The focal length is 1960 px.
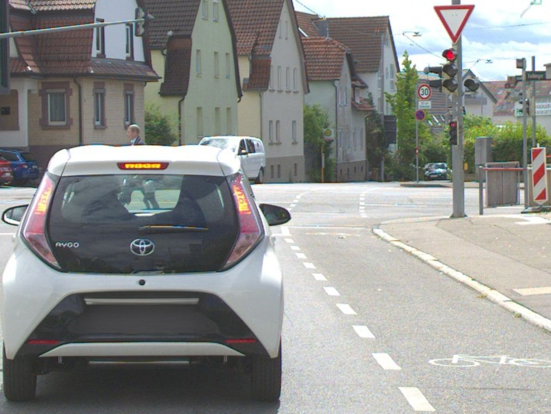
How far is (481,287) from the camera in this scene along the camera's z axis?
820 inches

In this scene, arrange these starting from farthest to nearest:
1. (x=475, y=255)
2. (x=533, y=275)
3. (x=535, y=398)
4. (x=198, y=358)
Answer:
1. (x=475, y=255)
2. (x=533, y=275)
3. (x=535, y=398)
4. (x=198, y=358)

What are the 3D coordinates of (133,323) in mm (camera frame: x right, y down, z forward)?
(-780, 635, 10731)

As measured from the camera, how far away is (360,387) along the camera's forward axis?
39.9 ft

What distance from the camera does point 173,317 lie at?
10737 millimetres

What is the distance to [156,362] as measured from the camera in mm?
10577

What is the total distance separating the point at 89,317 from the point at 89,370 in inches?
11.6

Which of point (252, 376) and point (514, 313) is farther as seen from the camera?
point (514, 313)

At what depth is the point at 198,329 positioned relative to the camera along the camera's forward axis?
10.6 meters

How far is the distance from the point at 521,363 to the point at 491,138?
190 ft

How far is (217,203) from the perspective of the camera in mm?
10830

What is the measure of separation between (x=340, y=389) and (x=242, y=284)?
1.77 metres

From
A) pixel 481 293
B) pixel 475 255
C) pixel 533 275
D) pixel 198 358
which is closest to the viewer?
pixel 198 358

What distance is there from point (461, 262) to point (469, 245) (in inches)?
142

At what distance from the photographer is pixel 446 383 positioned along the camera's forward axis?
1258cm

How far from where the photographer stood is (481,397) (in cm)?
1198

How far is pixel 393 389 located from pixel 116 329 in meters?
2.31

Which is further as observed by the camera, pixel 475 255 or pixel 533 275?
pixel 475 255

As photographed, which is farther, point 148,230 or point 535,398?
point 535,398

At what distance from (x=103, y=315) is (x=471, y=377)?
356cm

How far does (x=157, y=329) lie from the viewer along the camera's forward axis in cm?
1057

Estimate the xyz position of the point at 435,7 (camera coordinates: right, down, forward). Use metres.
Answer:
(3.06, -3.77, 37.20)

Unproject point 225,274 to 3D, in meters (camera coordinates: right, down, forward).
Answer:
(-0.27, 0.36, 10.65)
